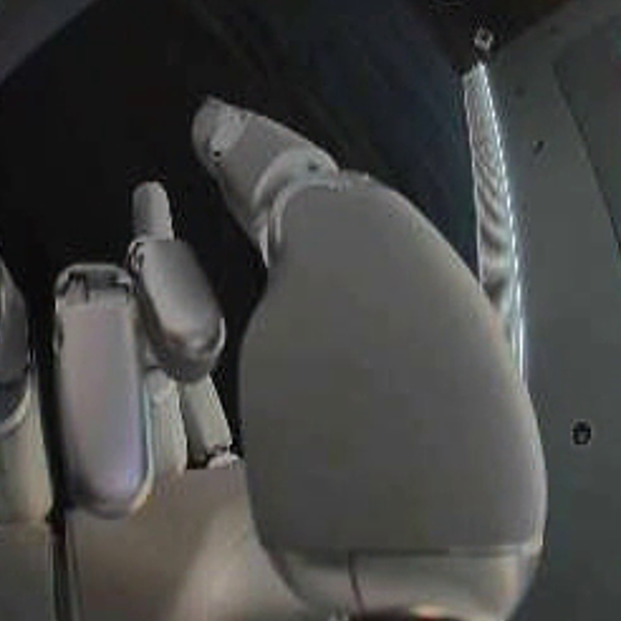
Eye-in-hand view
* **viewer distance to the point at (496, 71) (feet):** 8
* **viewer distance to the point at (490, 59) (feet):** 8
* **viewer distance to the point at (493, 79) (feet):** 8
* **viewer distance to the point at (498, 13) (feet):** 7
